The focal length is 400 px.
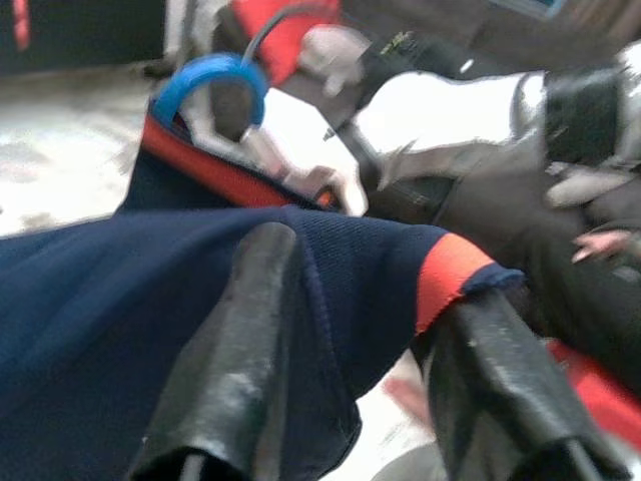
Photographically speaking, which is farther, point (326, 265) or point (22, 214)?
point (22, 214)

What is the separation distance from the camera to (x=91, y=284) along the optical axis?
0.116 metres

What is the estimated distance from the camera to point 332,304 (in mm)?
105

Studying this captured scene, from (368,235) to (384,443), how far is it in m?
0.905

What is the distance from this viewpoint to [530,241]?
90.5 centimetres

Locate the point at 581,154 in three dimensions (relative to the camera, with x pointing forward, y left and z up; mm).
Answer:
(286, -189, 66)

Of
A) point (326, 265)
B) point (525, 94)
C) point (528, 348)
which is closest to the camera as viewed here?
point (528, 348)

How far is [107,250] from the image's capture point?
0.393 ft

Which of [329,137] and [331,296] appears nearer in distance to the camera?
[331,296]

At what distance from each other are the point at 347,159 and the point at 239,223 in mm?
194

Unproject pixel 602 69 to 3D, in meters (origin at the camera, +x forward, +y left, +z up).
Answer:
(0.272, -0.195, 0.122)

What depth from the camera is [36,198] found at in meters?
1.029

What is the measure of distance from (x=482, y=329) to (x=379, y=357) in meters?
0.046

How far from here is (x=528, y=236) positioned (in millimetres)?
906

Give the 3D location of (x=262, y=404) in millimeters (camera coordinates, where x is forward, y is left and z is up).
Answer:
(56, 8, -22)

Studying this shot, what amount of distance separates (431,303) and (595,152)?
283 mm

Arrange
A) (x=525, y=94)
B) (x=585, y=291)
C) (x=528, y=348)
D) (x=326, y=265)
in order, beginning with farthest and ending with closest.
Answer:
(x=585, y=291), (x=525, y=94), (x=326, y=265), (x=528, y=348)

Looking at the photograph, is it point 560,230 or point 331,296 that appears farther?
point 560,230

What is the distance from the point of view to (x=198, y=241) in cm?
11.1

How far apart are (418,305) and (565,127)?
0.275 meters

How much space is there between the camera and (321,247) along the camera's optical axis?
0.103 metres

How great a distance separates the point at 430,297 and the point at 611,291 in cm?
100.7

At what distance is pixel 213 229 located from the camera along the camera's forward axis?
112mm
